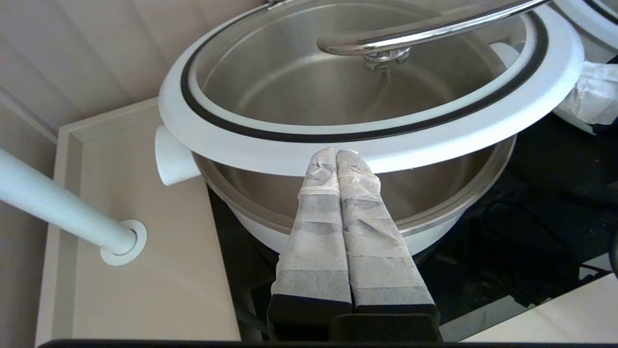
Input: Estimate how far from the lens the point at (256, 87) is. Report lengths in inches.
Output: 16.8 inches
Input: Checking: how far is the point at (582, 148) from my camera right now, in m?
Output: 0.392 meters
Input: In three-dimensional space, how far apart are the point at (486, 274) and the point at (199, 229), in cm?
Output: 32.5 centimeters
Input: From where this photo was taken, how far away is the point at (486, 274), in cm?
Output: 32.6 centimeters
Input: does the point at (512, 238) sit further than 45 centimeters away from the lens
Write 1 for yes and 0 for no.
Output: 0
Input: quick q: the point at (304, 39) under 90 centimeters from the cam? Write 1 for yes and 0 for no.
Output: 1
